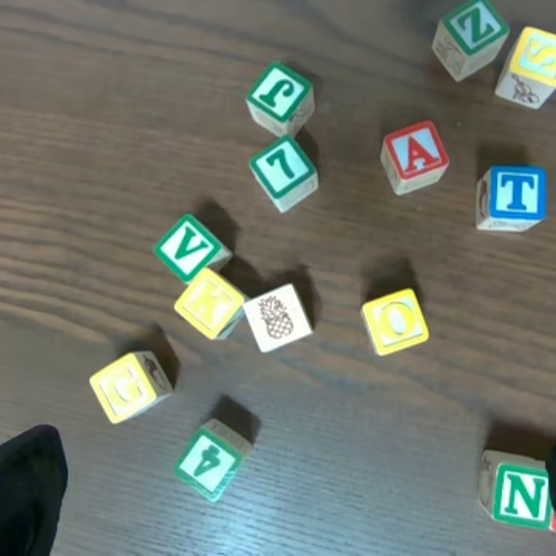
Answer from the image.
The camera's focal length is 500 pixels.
[request] In the gripper frame, what is the left/right and up/down move toward the yellow block @ (542, 48) in inches? A rough figure will do.
[reply] 5 inches to the right; 3 inches up
[request] How far does the hand need to go straight ahead to be even with the yellow-faced cube @ (393, 314) in inches? A rough figure will do.
[reply] about 7 inches
[request] how far is the blank yellow cube @ (132, 385) off the gripper centerline, left or right in inches? A rough figure will do.
[reply] 4 inches to the left
[request] Along the gripper's pointing direction, would the blank yellow cube @ (132, 385) lie beyond a 4 inches advance?
[reply] yes
[request] Tell me which way, left or right, the TCP should go for the yellow-faced cube @ (393, 314).
[reply] right
[request] Ignoring left-right and up-down, how far ahead of the fingers along the gripper's pointing direction is the yellow block @ (542, 48) in inches? A rough figure will do.
[reply] about 10 inches
